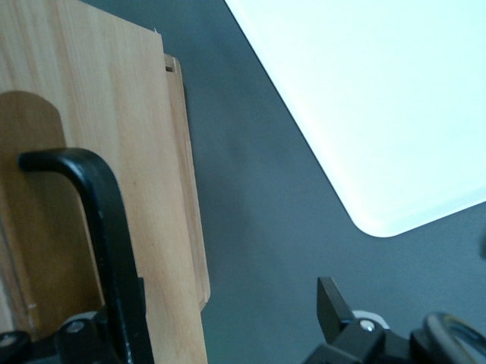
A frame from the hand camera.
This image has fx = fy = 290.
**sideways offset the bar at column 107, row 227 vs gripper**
left 3.8 centimeters

